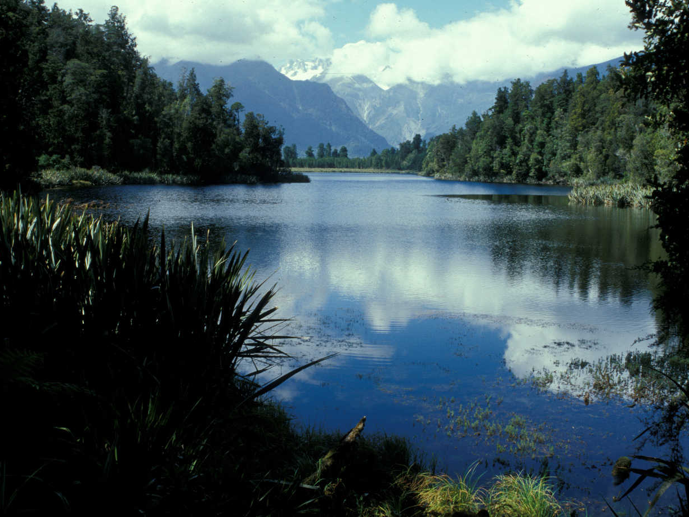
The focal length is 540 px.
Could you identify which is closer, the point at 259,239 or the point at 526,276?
the point at 526,276

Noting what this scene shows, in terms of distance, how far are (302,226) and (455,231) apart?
9.05m

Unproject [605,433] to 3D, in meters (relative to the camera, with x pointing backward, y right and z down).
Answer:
(-7.71, 3.74, 2.50)

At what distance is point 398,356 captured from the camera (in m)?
11.0

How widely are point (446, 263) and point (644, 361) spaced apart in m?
11.7

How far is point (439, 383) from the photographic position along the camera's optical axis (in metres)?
9.61

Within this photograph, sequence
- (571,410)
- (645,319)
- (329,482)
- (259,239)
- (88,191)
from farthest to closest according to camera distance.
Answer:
(88,191), (259,239), (645,319), (571,410), (329,482)

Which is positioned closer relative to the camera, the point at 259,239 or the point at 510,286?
the point at 510,286

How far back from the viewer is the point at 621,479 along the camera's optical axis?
239 inches

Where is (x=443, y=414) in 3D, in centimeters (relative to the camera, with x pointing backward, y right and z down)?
(-828, 152, 239)

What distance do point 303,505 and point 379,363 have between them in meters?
6.44

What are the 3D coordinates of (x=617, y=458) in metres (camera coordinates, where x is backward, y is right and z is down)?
(-7.01, 3.55, 2.60)

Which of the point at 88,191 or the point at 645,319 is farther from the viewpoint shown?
the point at 88,191

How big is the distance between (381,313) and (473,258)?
9.87 m

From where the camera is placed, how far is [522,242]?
27319 mm

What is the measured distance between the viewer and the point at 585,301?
15877mm

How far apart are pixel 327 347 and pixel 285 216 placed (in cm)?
2705

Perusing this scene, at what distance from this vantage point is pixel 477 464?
677 cm

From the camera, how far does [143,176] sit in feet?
226

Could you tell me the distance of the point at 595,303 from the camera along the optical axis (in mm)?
15650

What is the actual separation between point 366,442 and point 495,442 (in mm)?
1925

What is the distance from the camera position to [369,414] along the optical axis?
325 inches

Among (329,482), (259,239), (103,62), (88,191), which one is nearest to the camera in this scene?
(329,482)
